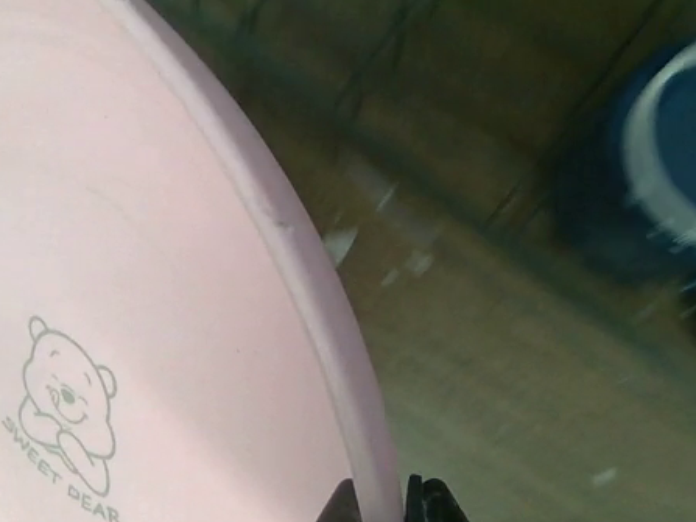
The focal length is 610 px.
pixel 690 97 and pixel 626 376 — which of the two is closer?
pixel 690 97

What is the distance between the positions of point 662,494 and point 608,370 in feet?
0.221

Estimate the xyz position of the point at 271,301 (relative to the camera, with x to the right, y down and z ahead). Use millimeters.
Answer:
(-13, 7, 103)

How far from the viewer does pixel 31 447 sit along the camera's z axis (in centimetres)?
14.8

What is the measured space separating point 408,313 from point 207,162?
0.210m

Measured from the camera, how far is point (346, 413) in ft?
0.253

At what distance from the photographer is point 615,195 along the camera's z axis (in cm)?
20.3

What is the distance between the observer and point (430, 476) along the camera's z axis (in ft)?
0.969

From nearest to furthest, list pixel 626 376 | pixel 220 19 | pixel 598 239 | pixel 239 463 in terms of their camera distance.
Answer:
pixel 239 463 → pixel 598 239 → pixel 626 376 → pixel 220 19

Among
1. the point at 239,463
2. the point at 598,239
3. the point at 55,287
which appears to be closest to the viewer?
the point at 239,463

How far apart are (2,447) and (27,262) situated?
50 mm

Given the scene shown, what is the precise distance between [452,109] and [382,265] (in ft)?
0.283

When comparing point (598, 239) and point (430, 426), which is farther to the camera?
point (430, 426)

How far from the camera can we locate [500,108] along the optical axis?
0.306 metres

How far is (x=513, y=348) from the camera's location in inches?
11.69

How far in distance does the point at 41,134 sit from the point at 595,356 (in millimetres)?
258

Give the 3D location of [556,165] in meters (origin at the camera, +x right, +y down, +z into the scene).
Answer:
(0.105, -0.047, 0.301)

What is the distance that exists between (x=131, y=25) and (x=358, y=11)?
0.806 feet

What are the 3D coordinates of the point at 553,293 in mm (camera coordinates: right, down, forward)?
(103, 16, 297)

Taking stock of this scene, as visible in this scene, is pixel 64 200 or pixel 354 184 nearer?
pixel 64 200

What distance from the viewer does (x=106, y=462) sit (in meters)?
0.136

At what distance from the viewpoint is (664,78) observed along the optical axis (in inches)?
7.71

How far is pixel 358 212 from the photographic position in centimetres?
30.9
